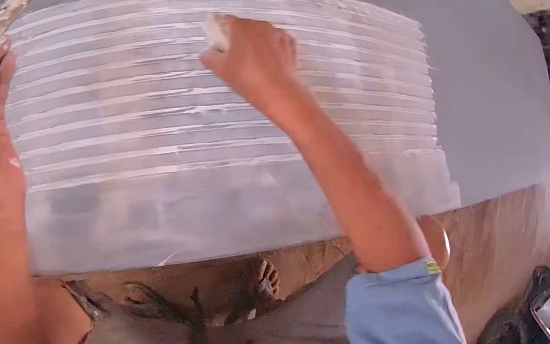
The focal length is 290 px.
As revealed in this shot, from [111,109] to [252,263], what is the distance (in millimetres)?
510

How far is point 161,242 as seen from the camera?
1.077 feet

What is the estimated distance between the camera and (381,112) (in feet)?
1.399

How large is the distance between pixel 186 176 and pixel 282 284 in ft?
1.753

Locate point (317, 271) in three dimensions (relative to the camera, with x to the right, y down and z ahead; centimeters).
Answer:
(12.9, 27.9, 78.2)

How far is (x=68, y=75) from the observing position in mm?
263

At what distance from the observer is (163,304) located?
0.604 m

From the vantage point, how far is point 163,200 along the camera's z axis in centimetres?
32.3

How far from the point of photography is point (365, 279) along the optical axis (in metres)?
0.284

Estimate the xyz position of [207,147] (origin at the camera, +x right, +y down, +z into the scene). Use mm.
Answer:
(-80, -31, 337)

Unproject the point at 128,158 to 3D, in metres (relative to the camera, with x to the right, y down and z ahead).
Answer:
(-0.169, -0.019, 0.302)

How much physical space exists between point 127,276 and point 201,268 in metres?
0.186

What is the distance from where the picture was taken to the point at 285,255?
748mm

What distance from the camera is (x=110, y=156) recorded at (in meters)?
0.291

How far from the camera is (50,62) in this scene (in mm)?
251

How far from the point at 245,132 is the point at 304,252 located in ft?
1.678
